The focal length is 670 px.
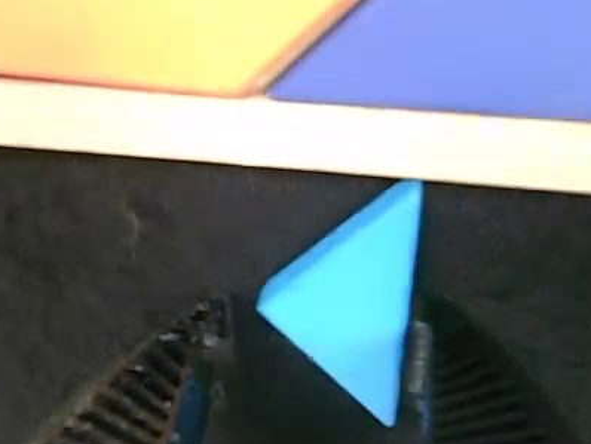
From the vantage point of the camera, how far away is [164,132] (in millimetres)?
112

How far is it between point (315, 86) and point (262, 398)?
0.226 ft

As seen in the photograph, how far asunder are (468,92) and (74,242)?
0.076 meters

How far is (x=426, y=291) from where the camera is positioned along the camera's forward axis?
12.4 centimetres

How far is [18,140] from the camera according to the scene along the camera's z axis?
0.116 m

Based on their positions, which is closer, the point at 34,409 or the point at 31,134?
the point at 31,134

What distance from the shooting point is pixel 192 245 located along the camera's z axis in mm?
124

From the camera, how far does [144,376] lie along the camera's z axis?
0.347 feet

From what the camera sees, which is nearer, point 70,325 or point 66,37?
point 66,37

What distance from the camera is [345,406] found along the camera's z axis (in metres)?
0.139

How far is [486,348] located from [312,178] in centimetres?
4.0

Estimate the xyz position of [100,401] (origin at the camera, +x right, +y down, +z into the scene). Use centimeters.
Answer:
(-2.9, 2.7, 10.0)

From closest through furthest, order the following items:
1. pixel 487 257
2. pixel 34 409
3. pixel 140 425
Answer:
pixel 140 425 → pixel 487 257 → pixel 34 409

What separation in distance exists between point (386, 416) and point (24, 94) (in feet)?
0.292

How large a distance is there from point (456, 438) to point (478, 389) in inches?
0.45

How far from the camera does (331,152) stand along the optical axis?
4.34 inches

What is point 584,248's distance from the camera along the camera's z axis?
4.54 inches

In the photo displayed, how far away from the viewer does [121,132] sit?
0.113 metres

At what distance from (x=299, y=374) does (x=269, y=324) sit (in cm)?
1.3

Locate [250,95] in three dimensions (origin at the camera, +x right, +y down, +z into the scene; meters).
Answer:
(-0.007, -0.020, 0.106)

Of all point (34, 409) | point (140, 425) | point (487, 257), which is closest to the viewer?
point (140, 425)

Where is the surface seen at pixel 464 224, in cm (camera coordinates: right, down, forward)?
(2.9, 0.1, 11.6)
